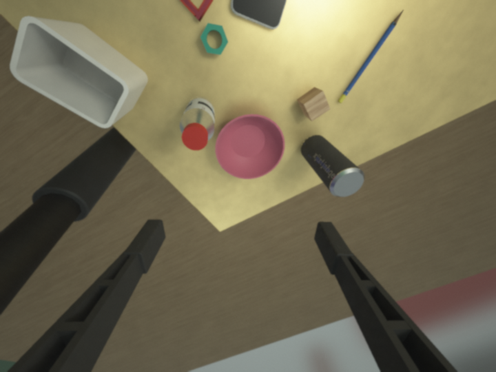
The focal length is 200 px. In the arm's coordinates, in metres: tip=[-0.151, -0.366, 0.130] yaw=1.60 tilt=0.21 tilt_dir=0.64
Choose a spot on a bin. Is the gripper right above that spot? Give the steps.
Bin: pixel (75, 72)
Going straight down, the gripper lands at: (226, 125)
Error right in the picture ≈ -0.207 m
Error up in the picture ≈ 0.064 m
Picture right, in the arm's axes = (cos(yaw), sin(yaw)) = (cos(1.60), sin(1.60)) = (-0.029, 1.000)
Picture up, in the arm's axes = (-sin(yaw), cos(yaw)) = (-1.000, -0.029)
Move = error right × picture right + error up × picture up = -0.207 × (-0.029, 1.000) + 0.064 × (-1.000, -0.029) = (-0.058, -0.209) m
New position = tip + move = (-0.151, -0.366) + (-0.058, -0.209) = (-0.209, -0.575) m
Distance to move = √((-0.058)² + (-0.209)²) = 0.217 m
Lined up (within 0.02 m)? 0.217 ≥ 0.02, so no
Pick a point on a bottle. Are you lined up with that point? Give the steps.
Bottle: pixel (198, 123)
Going straight down, the gripper lands at: (226, 125)
Error right in the picture ≈ -0.036 m
Error up in the picture ≈ 0.027 m
Picture right, in the arm's axes = (cos(yaw), sin(yaw)) = (cos(1.60), sin(1.60)) = (-0.029, 1.000)
Picture up, in the arm's axes = (-sin(yaw), cos(yaw)) = (-1.000, -0.029)
Move = error right × picture right + error up × picture up = -0.036 × (-0.029, 1.000) + 0.027 × (-1.000, -0.029) = (-0.026, -0.037) m
New position = tip + move = (-0.151, -0.366) + (-0.026, -0.037) = (-0.177, -0.403) m
Distance to move = √((-0.026)² + (-0.037)²) = 0.045 m
Lined up (within 0.02 m)? 0.045 ≥ 0.02, so no
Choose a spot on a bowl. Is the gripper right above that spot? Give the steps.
Bowl: pixel (250, 146)
Going straight down, the gripper lands at: (226, 125)
Error right in the picture ≈ 0.045 m
Error up in the picture ≈ -0.053 m
Picture right, in the arm's axes = (cos(yaw), sin(yaw)) = (cos(1.60), sin(1.60)) = (-0.029, 1.000)
Picture up, in the arm's axes = (-sin(yaw), cos(yaw)) = (-1.000, -0.029)
Move = error right × picture right + error up × picture up = 0.045 × (-0.029, 1.000) + (-0.053) × (-1.000, -0.029) = (0.052, 0.047) m
New position = tip + move = (-0.151, -0.366) + (0.052, 0.047) = (-0.099, -0.319) m
Distance to move = √(0.052² + 0.047²) = 0.070 m
Lined up (within 0.02 m)? 0.070 ≥ 0.02, so no
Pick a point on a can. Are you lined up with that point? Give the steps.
Can: pixel (332, 166)
Going straight down, the gripper lands at: (226, 125)
Error right in the picture ≈ 0.155 m
Error up in the picture ≈ -0.041 m
Picture right, in the arm's axes = (cos(yaw), sin(yaw)) = (cos(1.60), sin(1.60)) = (-0.029, 1.000)
Picture up, in the arm's axes = (-sin(yaw), cos(yaw)) = (-1.000, -0.029)
Move = error right × picture right + error up × picture up = 0.155 × (-0.029, 1.000) + (-0.041) × (-1.000, -0.029) = (0.037, 0.156) m
New position = tip + move = (-0.151, -0.366) + (0.037, 0.156) = (-0.114, -0.210) m
Distance to move = √(0.037² + 0.156²) = 0.160 m
Lined up (within 0.02 m)? 0.160 ≥ 0.02, so no
